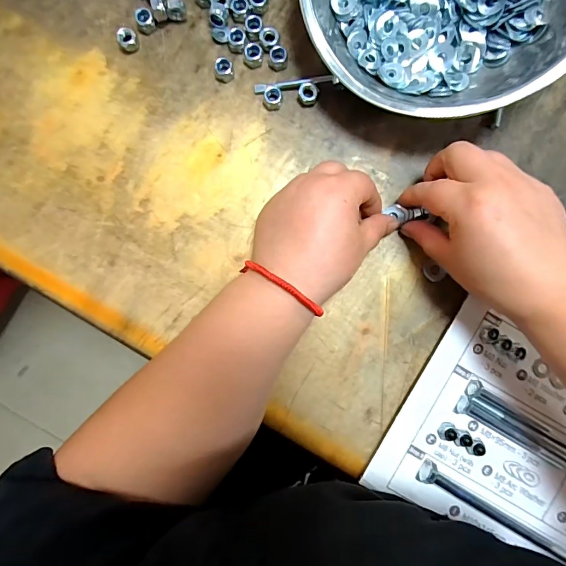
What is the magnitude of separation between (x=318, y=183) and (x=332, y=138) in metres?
0.093

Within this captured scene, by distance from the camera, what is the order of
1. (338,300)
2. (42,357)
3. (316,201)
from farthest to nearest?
(42,357) → (338,300) → (316,201)

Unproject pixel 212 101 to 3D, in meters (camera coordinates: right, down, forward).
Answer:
(-0.060, -0.154, 0.322)

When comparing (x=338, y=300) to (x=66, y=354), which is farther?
(x=66, y=354)

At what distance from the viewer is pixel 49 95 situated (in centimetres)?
32.3

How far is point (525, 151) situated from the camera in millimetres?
322

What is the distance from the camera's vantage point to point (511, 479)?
0.310 metres

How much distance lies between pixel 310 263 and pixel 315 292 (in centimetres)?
1.9

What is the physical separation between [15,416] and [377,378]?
117.4cm

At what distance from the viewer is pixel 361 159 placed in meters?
0.321

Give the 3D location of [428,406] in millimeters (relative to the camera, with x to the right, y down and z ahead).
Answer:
(118, 100, 308)

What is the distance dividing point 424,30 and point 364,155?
109mm

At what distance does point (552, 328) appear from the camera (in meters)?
0.226

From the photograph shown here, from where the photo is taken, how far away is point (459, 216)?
241mm

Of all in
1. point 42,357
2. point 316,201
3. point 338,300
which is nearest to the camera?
point 316,201

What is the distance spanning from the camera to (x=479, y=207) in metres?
0.232

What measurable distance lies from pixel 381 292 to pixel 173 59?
0.266 m

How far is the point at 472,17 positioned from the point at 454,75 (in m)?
0.044

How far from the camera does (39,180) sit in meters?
0.320

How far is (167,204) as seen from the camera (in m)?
0.319

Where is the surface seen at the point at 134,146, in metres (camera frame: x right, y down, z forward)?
(-0.126, -0.116, 0.322)

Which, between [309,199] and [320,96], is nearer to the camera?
[309,199]
